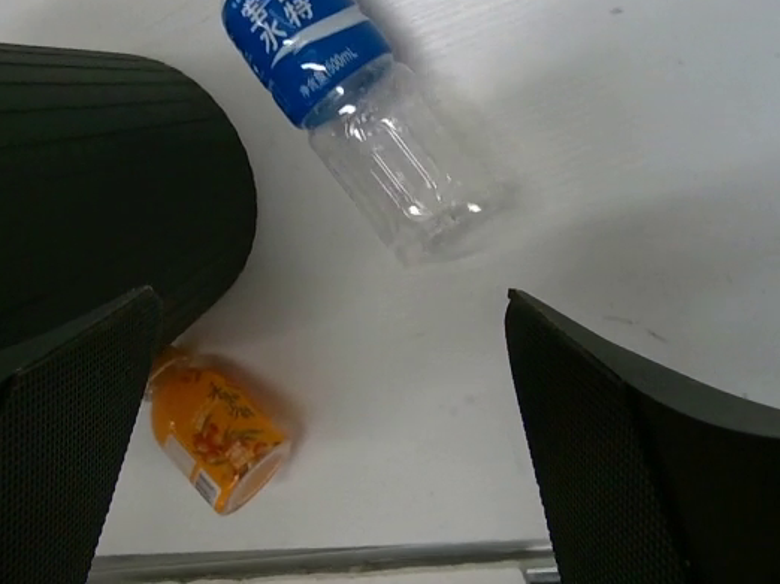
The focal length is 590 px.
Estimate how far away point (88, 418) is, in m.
0.110
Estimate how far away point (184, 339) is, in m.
0.425
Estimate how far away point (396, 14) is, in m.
0.310
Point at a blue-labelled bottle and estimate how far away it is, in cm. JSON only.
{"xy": [327, 67], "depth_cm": 26.5}
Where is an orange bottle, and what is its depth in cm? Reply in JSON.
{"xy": [227, 445], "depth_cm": 36.6}
